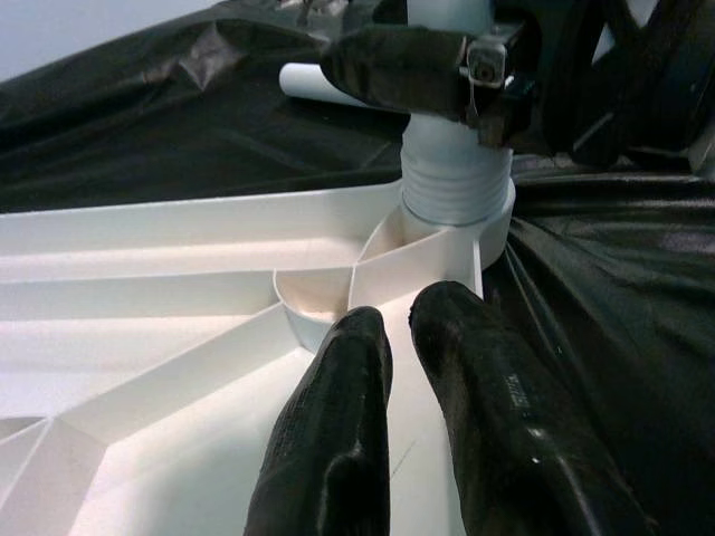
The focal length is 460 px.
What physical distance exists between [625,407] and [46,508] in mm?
204

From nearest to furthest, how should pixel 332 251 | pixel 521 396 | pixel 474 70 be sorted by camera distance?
pixel 521 396 < pixel 474 70 < pixel 332 251

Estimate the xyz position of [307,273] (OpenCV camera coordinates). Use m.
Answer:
(-0.023, 0.002, 0.193)

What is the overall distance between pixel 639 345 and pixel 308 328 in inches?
5.08

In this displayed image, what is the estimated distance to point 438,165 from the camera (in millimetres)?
182

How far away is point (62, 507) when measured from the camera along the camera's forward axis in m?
0.16

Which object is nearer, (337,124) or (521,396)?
(521,396)

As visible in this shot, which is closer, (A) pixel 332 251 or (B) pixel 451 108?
(B) pixel 451 108

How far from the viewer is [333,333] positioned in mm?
85

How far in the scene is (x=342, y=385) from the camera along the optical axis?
67 millimetres

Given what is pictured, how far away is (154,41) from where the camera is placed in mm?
404

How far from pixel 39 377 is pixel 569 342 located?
0.746ft

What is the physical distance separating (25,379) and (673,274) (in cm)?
28.7

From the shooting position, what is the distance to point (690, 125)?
0.12m

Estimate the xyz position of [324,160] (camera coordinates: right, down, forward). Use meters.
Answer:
(-0.024, -0.068, 0.283)

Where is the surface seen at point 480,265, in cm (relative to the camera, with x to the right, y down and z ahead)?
(5.5, -0.1, 21.1)

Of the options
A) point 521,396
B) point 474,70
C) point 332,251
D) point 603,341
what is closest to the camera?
point 521,396

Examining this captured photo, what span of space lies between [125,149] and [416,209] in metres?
0.23

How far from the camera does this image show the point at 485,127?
0.467 feet

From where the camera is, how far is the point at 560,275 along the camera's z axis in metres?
0.20

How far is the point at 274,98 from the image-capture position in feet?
1.12

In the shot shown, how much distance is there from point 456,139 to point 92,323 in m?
0.19

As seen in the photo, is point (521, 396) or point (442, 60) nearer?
point (521, 396)
